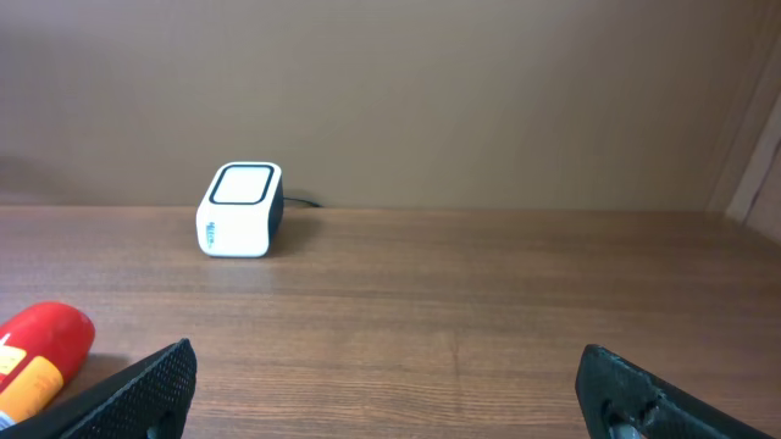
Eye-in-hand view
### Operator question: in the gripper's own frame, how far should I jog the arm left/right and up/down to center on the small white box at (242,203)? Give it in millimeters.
183 mm left, 116 mm down

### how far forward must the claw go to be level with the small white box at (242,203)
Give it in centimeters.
38.3 cm

